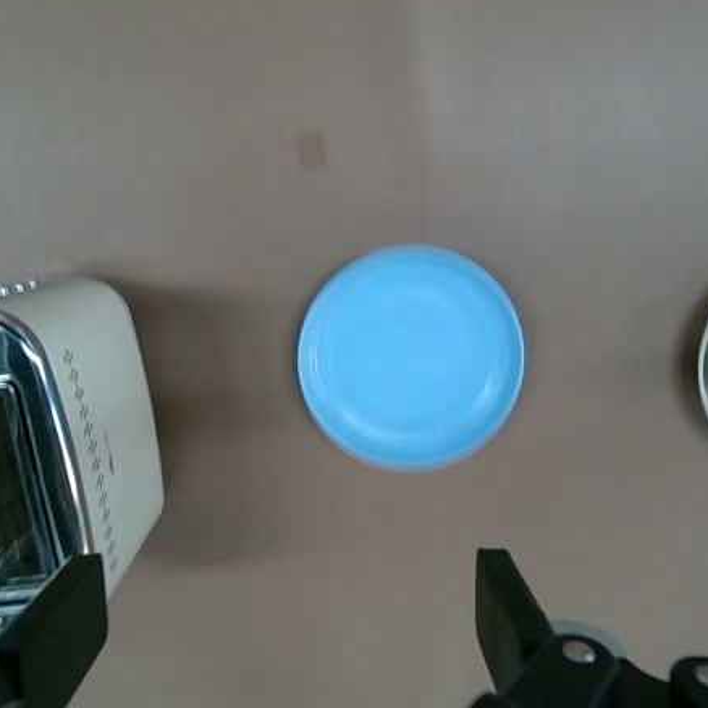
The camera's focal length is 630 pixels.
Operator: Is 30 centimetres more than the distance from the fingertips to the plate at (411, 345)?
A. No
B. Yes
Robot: A
